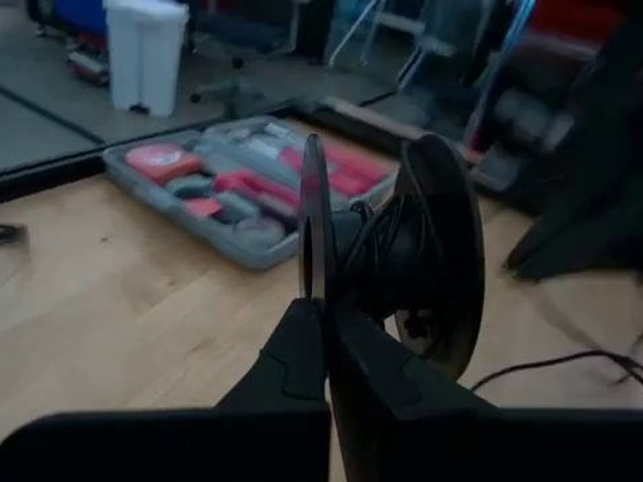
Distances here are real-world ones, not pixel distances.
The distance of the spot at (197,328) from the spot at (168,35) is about 240 centimeters.
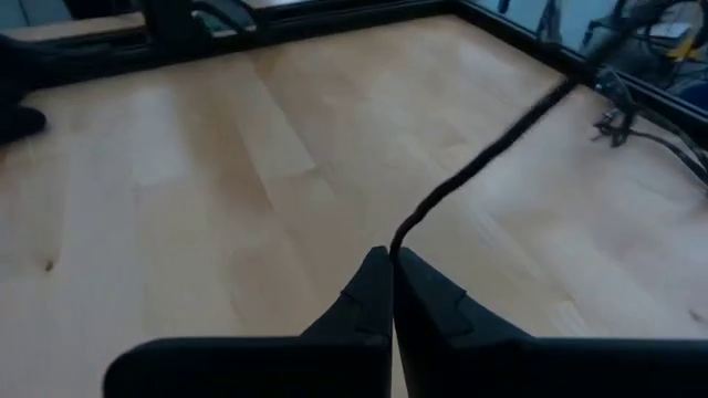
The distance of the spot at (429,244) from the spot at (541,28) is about 34 centimeters.
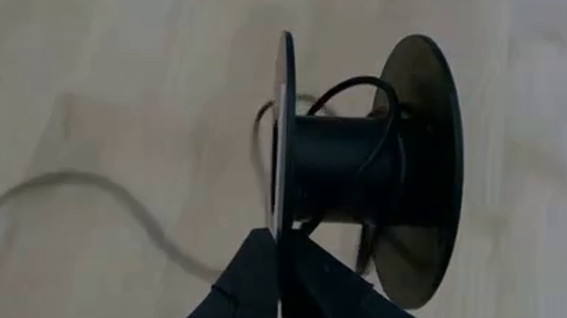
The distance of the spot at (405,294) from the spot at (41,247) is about 19 centimeters.
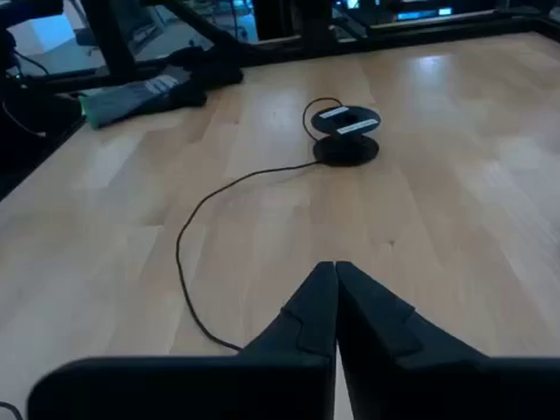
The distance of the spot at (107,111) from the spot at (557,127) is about 55 centimeters.
